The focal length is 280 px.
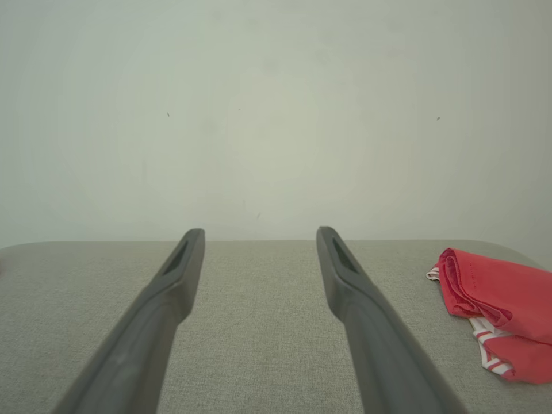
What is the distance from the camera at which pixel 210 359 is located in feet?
0.851

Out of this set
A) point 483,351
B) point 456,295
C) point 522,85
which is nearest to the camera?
point 483,351

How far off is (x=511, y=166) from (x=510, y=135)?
0.063 metres

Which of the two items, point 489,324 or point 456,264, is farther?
point 456,264

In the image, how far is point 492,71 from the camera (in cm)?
55.1

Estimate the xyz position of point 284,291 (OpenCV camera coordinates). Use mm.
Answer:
(12, 109, 354)

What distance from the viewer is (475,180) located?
60.5 cm

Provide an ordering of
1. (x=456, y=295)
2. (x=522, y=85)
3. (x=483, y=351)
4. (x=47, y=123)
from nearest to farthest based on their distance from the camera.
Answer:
(x=483, y=351) → (x=456, y=295) → (x=522, y=85) → (x=47, y=123)

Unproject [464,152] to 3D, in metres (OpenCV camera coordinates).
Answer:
(0.393, -0.114, 0.594)

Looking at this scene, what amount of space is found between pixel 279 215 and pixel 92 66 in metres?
0.540

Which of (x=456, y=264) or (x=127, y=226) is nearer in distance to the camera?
(x=456, y=264)

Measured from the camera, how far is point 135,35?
0.610 meters

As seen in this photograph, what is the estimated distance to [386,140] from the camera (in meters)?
0.605

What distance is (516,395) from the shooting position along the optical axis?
210 mm

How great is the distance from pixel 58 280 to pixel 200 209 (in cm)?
34.1

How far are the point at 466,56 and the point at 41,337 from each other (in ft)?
2.641

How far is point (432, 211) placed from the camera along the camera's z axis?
2.076 ft

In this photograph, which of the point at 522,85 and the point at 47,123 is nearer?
the point at 522,85

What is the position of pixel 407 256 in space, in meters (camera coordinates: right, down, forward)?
(0.208, 0.077, 0.440)

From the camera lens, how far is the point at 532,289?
294mm

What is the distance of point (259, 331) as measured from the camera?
11.37 inches

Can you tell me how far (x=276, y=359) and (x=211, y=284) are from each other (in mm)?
155

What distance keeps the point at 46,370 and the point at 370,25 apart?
0.717 m
